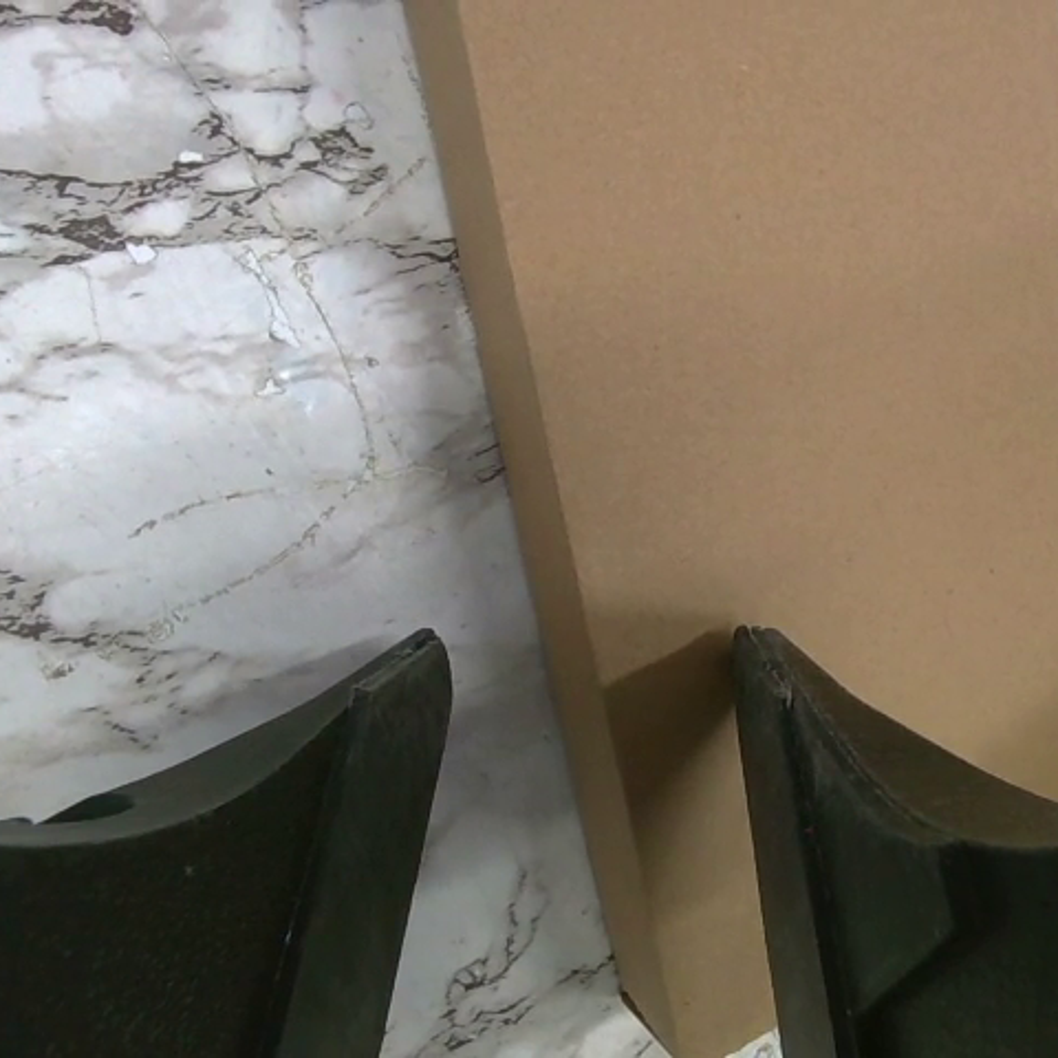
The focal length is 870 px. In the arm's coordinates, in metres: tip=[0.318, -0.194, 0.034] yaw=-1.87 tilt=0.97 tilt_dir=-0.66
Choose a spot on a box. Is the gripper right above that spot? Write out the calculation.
Box: pixel (772, 241)
Spot straight below the gripper: (590, 647)
Offset right in the image ≈ 0.028 m
Offset up in the image ≈ 0.070 m
Image right, in the arm's axes = (cos(yaw), sin(yaw)) = (cos(-1.87), sin(-1.87)) = (-0.295, -0.956)
Image up, in the arm's axes = (-sin(yaw), cos(yaw)) = (0.956, -0.295)
Move = offset right · image right + offset up · image up = 0.028 · (-0.295, -0.956) + 0.070 · (0.956, -0.295) = (0.059, -0.047) m
New position = tip + move = (0.318, -0.194) + (0.059, -0.047) = (0.377, -0.241) m
Distance to move = √(0.059² + (-0.047)²) = 0.075 m
Lined up (within 0.02 m)? 0.075 ≥ 0.02, so no
